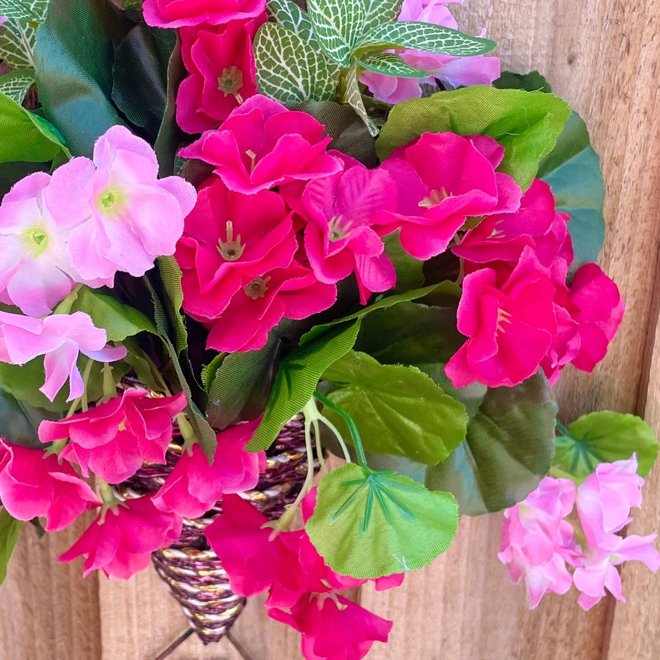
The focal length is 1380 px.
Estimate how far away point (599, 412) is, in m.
0.647
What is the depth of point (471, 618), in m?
0.717
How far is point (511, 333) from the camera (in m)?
0.472
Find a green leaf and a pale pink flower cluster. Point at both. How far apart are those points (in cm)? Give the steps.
Green leaf: pixel (484, 117), depth ≈ 48.2 cm
Pale pink flower cluster: pixel (71, 250), depth ≈ 44.2 cm
Gap in the image plane ≈ 14.8 cm
Depth gap = 48.2 - 44.2 = 4.0 cm
Distance = √(gap in the image plane² + depth gap²) = √(14.8² + 4.0²) = 15.3 cm
